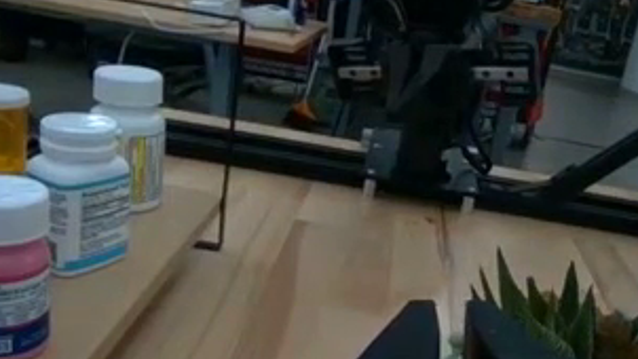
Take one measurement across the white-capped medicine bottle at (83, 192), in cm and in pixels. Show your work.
Real size ~ 8.9 cm
Endpoints: (63, 112), (102, 265)
Size in the image = sqrt((102 - 63)**2 + (265 - 112)**2) = 158 px
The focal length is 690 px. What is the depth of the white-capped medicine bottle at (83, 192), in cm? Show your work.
Depth = focal length * real size / size in the image = 690 * 8.9 / 158 = 38.9 cm
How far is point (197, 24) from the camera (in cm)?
211.4
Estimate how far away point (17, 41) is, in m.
3.64
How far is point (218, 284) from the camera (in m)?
0.49
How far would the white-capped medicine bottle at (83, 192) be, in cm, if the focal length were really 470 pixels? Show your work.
Depth = focal length * real size / size in the image = 470 * 8.9 / 158 = 26.5 cm
